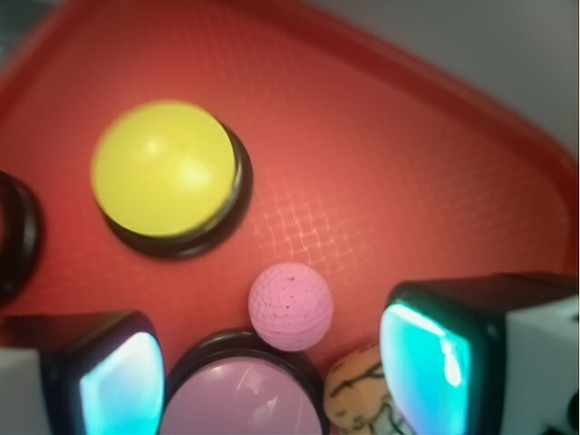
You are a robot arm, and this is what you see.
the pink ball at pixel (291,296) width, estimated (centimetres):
3.8
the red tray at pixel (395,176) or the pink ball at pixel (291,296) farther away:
red tray
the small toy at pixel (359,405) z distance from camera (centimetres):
12.6
